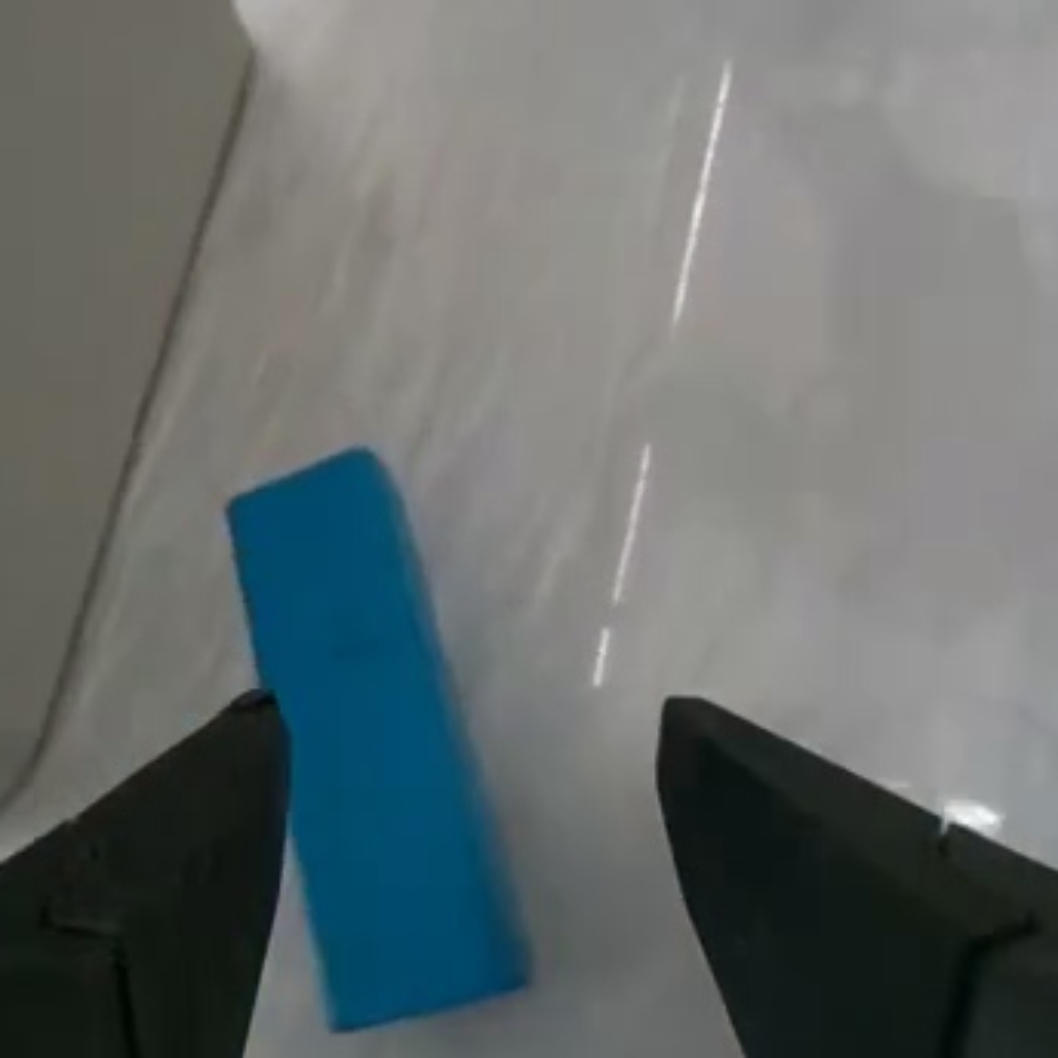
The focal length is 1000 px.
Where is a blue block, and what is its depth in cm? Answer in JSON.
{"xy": [416, 927], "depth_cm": 13.0}
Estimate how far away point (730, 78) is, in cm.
17.7
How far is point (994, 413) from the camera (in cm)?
14.6
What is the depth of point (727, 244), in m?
0.167
